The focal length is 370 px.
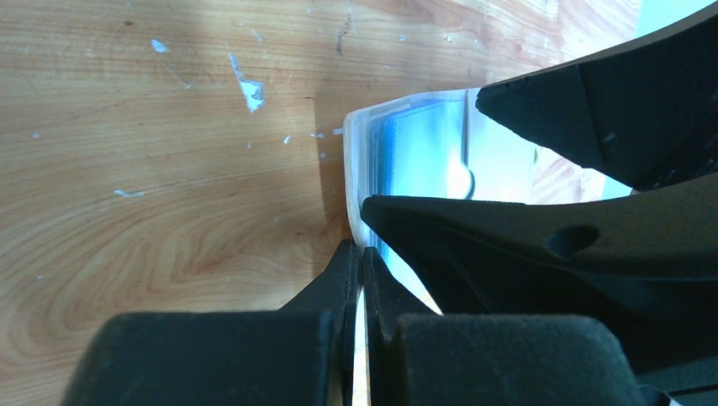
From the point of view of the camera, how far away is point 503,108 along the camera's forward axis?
0.569 feet

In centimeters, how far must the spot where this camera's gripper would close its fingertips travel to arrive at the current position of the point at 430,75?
9.8

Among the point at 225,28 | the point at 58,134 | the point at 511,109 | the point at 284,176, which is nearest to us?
the point at 58,134

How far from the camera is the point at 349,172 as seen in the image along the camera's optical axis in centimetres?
13.2

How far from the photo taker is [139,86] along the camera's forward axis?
0.09 meters

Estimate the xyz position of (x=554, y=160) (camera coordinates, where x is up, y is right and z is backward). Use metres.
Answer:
(0.047, 0.189, -0.365)

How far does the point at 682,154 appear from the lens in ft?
0.44

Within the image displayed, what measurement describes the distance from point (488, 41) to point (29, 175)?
225 mm

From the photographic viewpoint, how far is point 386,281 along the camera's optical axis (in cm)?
10.2

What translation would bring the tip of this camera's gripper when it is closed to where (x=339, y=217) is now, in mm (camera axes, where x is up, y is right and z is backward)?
(14, -11, -10)

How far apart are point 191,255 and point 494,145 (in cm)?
18.6

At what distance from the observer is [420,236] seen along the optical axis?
0.11 meters

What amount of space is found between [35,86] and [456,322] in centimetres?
10.1

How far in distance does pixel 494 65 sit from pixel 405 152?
12.0 centimetres

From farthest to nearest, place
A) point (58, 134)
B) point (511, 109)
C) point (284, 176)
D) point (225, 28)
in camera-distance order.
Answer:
point (511, 109), point (284, 176), point (225, 28), point (58, 134)

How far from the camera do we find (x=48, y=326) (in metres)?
0.09

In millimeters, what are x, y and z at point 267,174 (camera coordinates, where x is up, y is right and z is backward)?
(11, -34, -128)

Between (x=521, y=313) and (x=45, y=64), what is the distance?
12.9cm

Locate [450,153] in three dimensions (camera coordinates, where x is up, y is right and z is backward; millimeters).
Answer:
(28, 45, -192)

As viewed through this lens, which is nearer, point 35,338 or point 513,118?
point 35,338

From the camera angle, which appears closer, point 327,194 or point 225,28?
point 225,28

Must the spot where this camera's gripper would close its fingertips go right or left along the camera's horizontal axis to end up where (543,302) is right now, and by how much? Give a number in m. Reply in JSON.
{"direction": "right", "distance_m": 0.045}

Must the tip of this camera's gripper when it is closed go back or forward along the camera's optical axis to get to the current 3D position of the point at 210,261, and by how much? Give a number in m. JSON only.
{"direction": "back", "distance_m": 0.030}

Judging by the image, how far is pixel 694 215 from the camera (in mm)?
55

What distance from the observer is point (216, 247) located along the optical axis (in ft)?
0.39

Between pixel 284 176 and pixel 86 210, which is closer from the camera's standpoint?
pixel 86 210

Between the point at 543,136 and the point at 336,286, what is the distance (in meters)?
0.13
